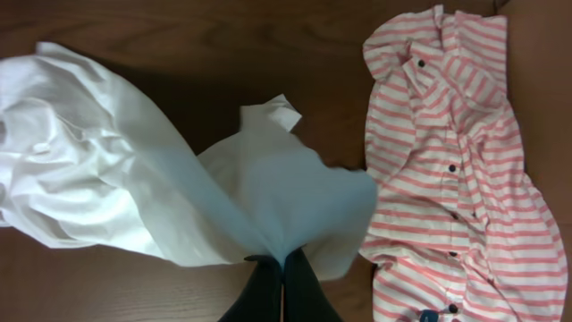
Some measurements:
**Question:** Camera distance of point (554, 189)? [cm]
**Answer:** About 46.0 centimetres

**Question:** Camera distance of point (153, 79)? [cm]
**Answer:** About 44.1 centimetres

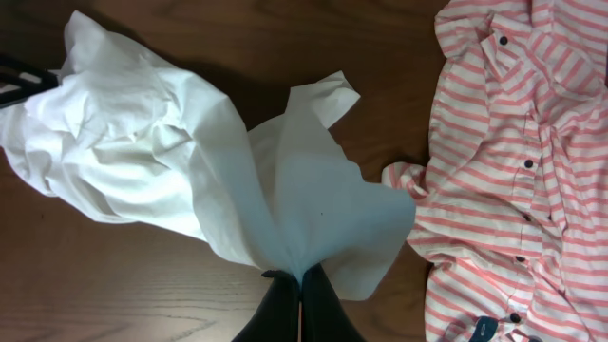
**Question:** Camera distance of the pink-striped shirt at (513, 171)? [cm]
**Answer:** About 44.2 centimetres

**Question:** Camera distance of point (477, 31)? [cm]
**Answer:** About 45.0 centimetres

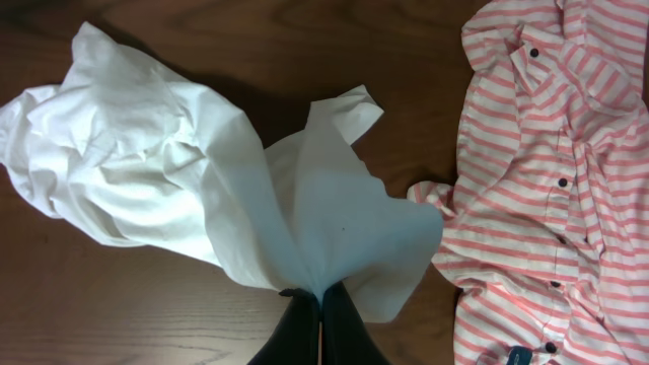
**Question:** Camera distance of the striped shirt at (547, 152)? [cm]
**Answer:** About 44.5 centimetres

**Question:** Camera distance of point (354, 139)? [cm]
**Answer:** About 43.7 centimetres

